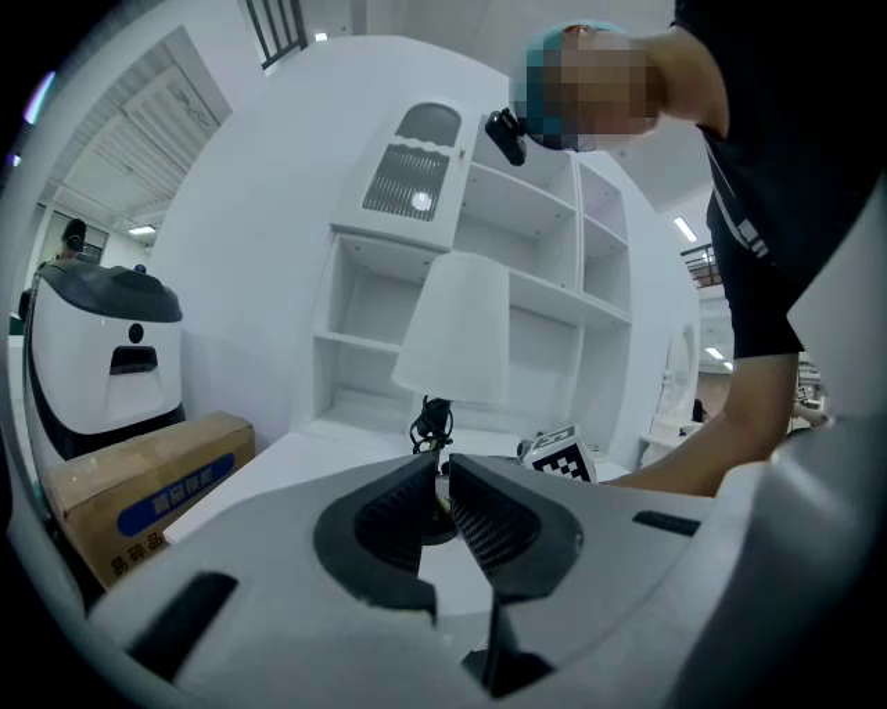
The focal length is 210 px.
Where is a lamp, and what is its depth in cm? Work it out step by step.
Location: (453, 333)
Edge pixels: (401, 349), (507, 351)
Span in the image = √((507 − 401)² + (351 − 349)²) = 106 px
True span ≈ 12.1 cm
Depth = focal length × true span ÷ span in the image = 210 × 12.1 ÷ 106 = 24.0 cm
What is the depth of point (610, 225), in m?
0.70
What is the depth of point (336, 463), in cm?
36.1
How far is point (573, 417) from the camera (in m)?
0.80
